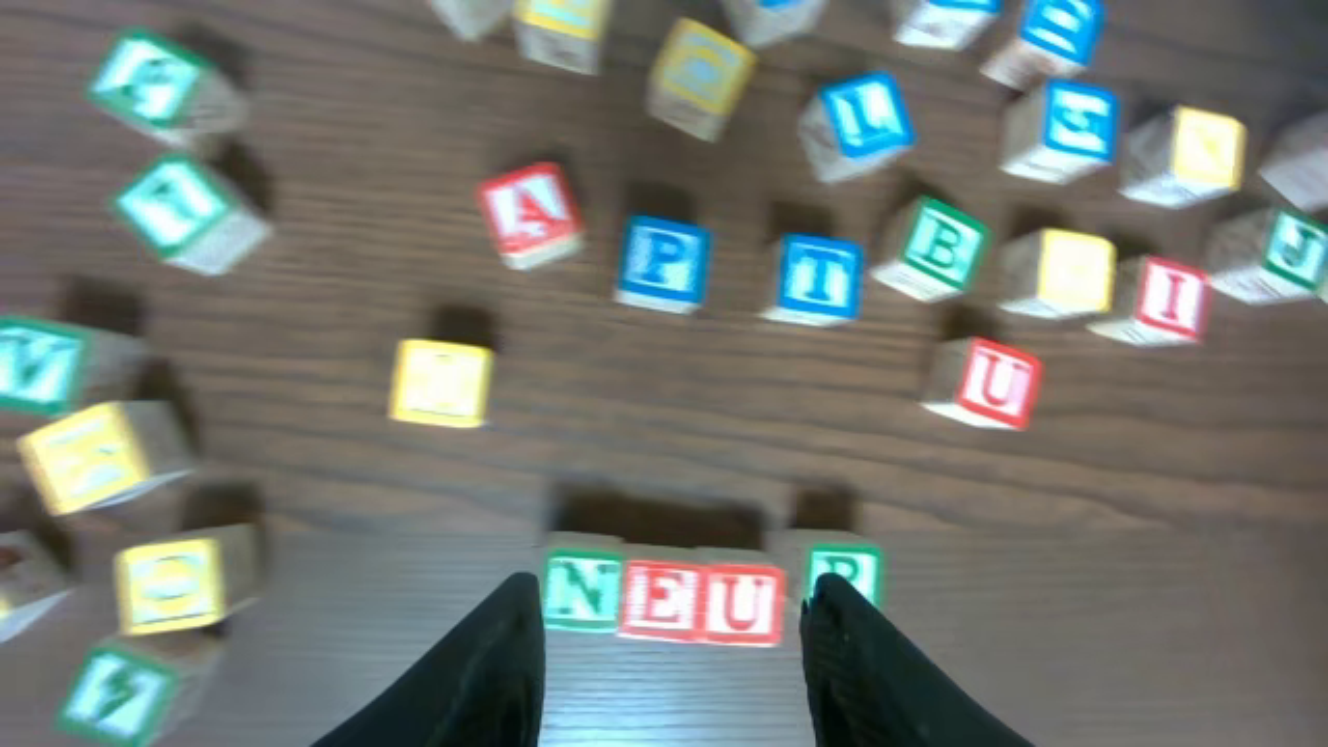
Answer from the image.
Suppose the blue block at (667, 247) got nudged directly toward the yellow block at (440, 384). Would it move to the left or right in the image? Left
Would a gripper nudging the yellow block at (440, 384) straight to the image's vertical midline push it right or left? Right
